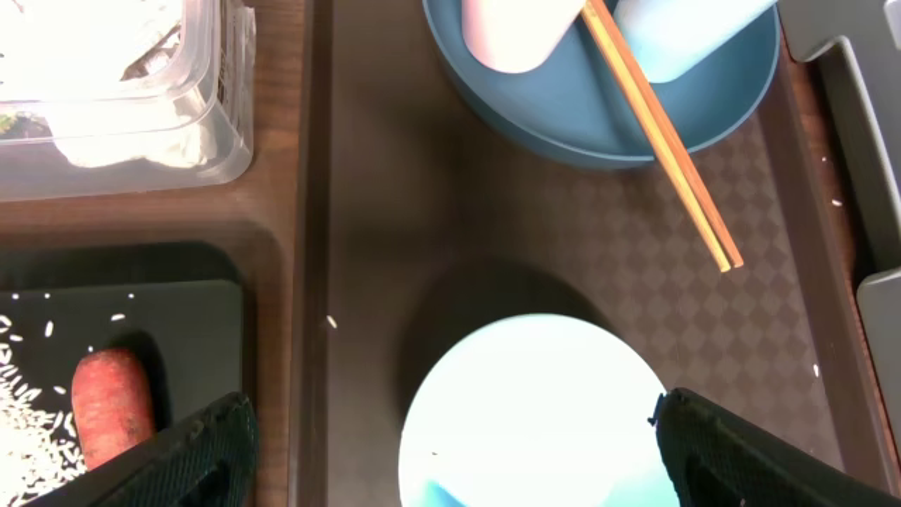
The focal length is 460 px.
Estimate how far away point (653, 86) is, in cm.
28.1
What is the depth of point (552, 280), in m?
0.252
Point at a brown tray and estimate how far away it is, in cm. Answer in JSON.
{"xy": [480, 234], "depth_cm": 25.5}
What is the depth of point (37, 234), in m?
0.230
